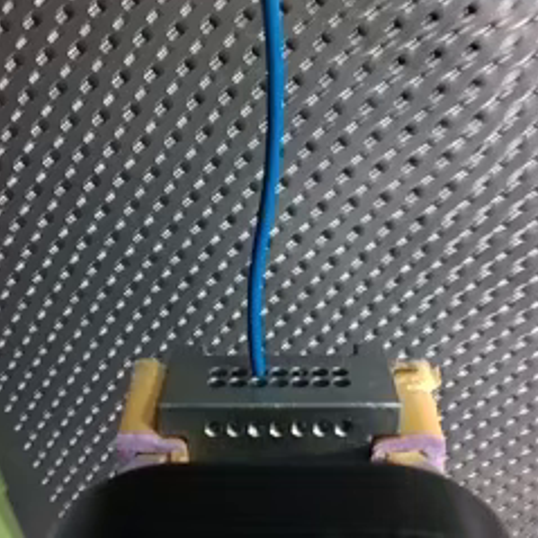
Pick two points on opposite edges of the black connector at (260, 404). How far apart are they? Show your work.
Real span ~ 4.0 cm
Edges: (158, 407), (396, 401)
Span in the image = sqrt((396 - 158)**2 + (407 - 401)**2) = 238 px
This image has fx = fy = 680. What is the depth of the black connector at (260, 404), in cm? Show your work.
Depth = focal length * real span / span in the image = 680 * 4.0 / 238 = 11.4 cm
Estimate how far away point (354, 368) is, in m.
0.120
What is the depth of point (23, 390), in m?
0.524
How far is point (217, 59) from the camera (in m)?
0.390
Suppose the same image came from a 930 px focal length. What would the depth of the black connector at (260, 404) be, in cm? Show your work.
Depth = focal length * real span / span in the image = 930 * 4.0 / 238 = 15.6 cm
